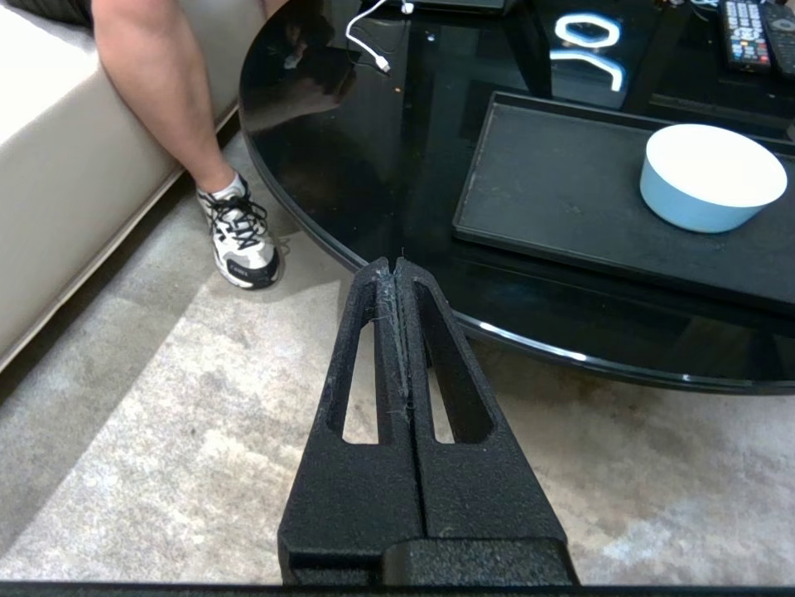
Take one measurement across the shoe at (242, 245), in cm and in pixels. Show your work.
Actual size ≈ 19.1 cm
Edge pixels: (226, 189), (256, 289)
Size in pixels = √((256 - 226)² + (289 - 189)²) = 104 px
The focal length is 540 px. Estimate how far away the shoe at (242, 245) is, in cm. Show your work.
Distance = focal length × actual size / size in pixels = 540 × 19.1 / 104 = 99.2 cm
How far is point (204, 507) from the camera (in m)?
0.801
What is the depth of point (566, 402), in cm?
88.1
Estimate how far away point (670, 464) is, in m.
0.815
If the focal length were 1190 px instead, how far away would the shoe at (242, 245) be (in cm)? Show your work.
Distance = focal length × actual size / size in pixels = 1190 × 19.1 / 104 = 218.5 cm
